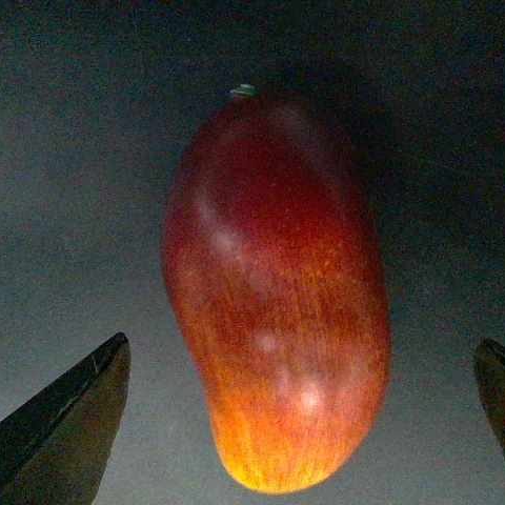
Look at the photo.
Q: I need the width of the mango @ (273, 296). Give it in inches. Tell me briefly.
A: The width of the mango @ (273, 296) is 2.3 in.
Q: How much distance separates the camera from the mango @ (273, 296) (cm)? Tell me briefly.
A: From the viewpoint of this photo, the mango @ (273, 296) is 9.7 cm away.
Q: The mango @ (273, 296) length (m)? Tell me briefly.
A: Along its longest axis, the mango @ (273, 296) measures 0.110 m.
